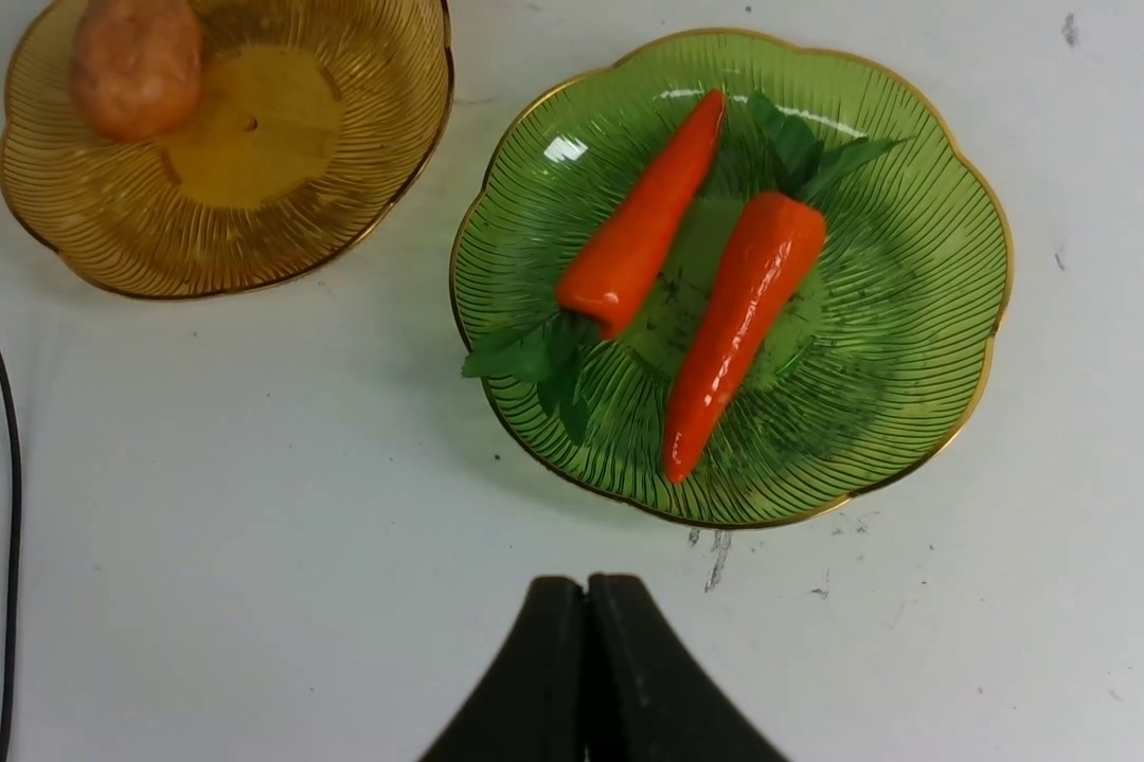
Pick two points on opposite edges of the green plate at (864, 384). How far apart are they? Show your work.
Physical size ≈ 24.6 cm
Edges: (469, 210), (990, 347)
Apparent size = sqrt((990 - 469)^2 + (347 - 210)^2) = 539 px
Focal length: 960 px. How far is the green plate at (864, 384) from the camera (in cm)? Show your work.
Depth = focal length * physical size / apparent size = 960 * 24.6 / 539 = 43.8 cm
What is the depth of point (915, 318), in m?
0.445
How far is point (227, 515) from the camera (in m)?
0.470
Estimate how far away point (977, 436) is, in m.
0.440
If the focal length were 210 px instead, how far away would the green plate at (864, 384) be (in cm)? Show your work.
Depth = focal length * physical size / apparent size = 210 * 24.6 / 539 = 9.6 cm
